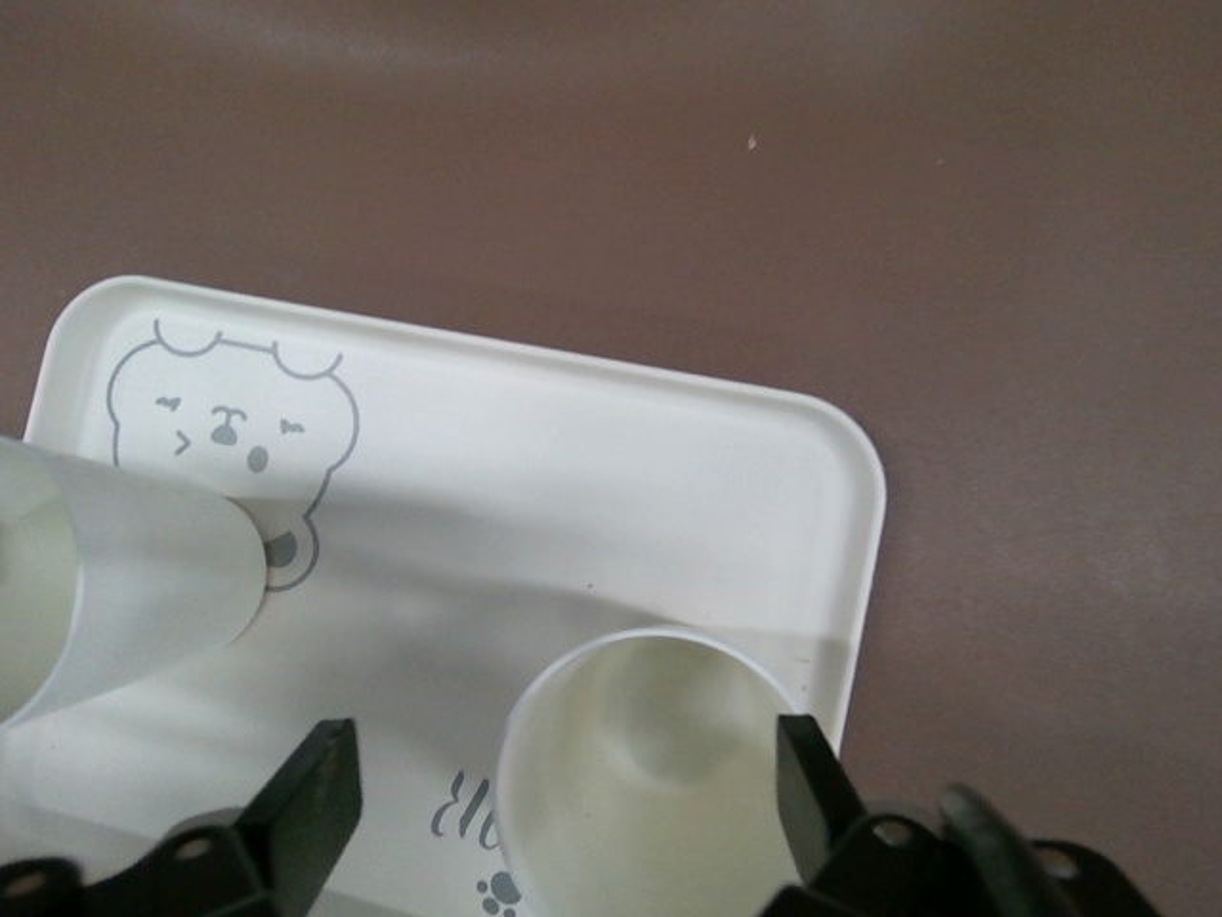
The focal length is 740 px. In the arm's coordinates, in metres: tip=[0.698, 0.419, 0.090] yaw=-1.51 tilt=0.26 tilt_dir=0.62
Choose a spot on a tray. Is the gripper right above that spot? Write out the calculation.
Tray: at (573, 459)
Spot straight below the gripper: (614, 667)
Offset right in the image ≈ -0.013 m
Offset up in the image ≈ 0.069 m
Image right, in the arm's axes = (cos(yaw), sin(yaw)) = (cos(-1.51), sin(-1.51)) = (0.061, -0.998)
Image up, in the arm's axes = (-sin(yaw), cos(yaw)) = (0.998, 0.061)
Move = offset right × image right + offset up × image up = -0.013 × (0.061, -0.998) + 0.069 × (0.998, 0.061) = (0.068, 0.017) m
Target = tip + move = (0.698, 0.419) + (0.068, 0.017) = (0.766, 0.436) m
Length of the move = √(0.068² + 0.017²) = 0.070 m
Lined up (within 0.02 m)? 0.070 ≥ 0.02, so no
